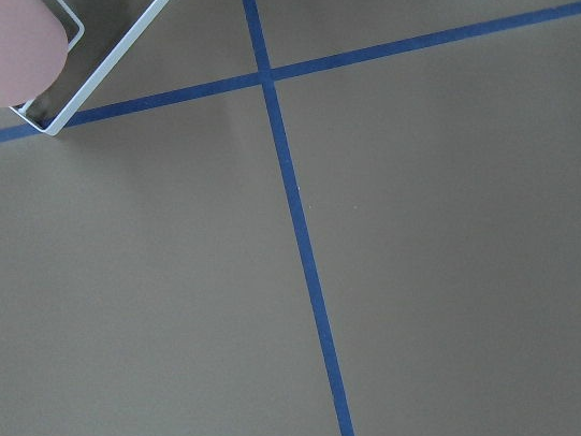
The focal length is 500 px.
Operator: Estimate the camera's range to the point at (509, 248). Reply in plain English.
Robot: The camera's distance to the point at (509, 248) comes out to 38.6 centimetres.
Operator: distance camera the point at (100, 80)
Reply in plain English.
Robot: Measured from the camera, the point at (100, 80) is 39.4 centimetres away.
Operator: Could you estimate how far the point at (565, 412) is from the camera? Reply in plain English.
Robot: The estimated depth of the point at (565, 412) from the camera is 38.0 centimetres.
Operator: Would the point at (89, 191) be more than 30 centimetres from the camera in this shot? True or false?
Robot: True
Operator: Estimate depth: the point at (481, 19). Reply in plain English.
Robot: The point at (481, 19) sits 39.3 centimetres from the camera.
